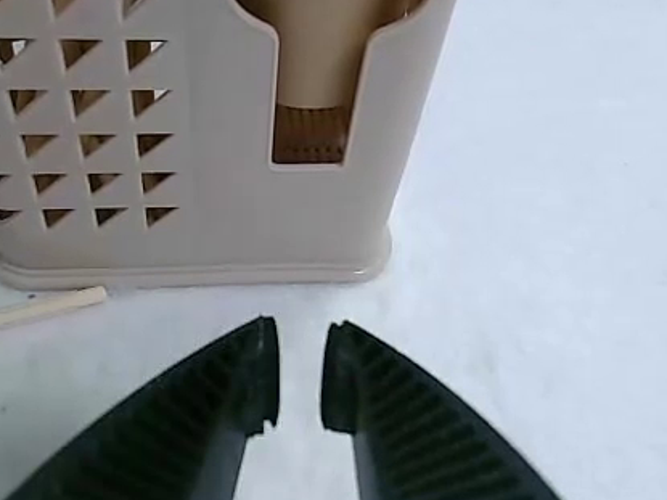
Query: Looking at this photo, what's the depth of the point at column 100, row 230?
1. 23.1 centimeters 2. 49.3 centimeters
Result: 1.
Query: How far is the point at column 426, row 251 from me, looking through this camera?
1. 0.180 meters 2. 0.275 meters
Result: 2.
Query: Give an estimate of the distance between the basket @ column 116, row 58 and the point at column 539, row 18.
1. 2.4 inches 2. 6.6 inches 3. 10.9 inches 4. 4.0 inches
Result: 3.
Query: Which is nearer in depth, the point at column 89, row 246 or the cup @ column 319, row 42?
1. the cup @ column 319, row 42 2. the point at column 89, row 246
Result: 1.
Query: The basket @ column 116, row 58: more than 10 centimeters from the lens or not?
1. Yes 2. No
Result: 1.
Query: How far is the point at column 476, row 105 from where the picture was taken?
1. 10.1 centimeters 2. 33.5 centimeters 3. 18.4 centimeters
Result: 2.
